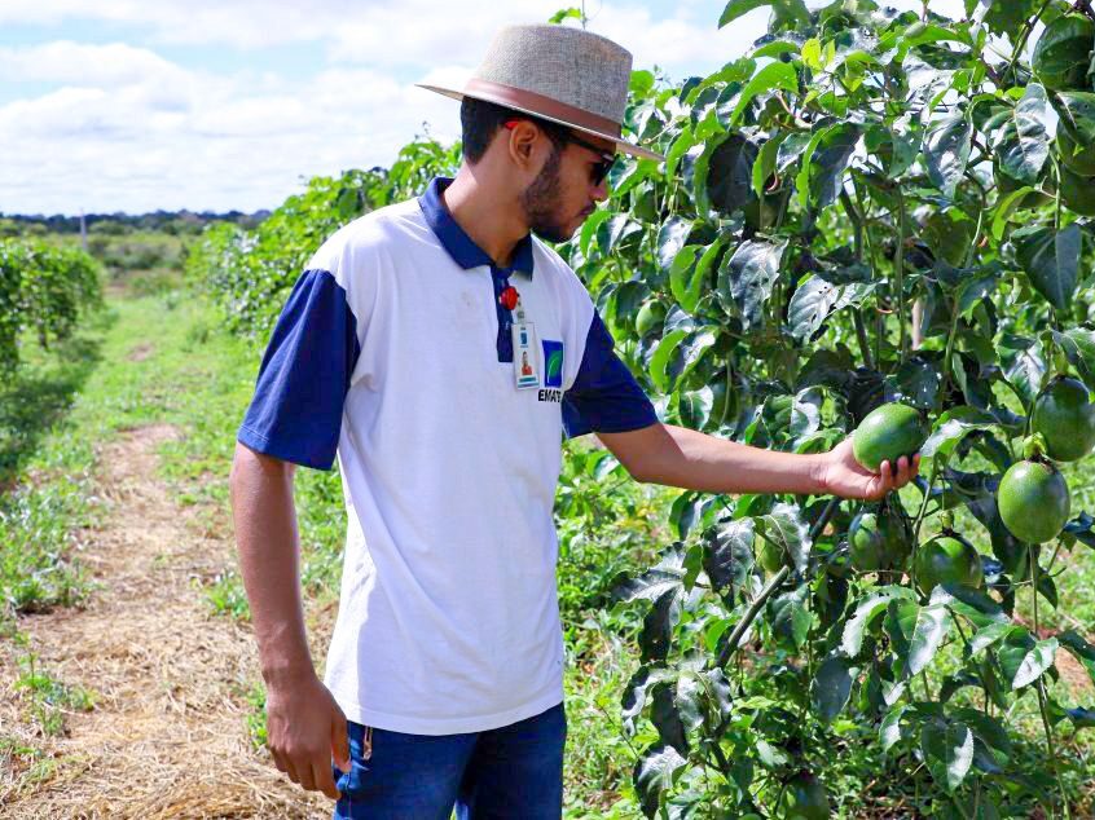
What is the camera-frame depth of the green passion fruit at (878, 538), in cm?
174.7
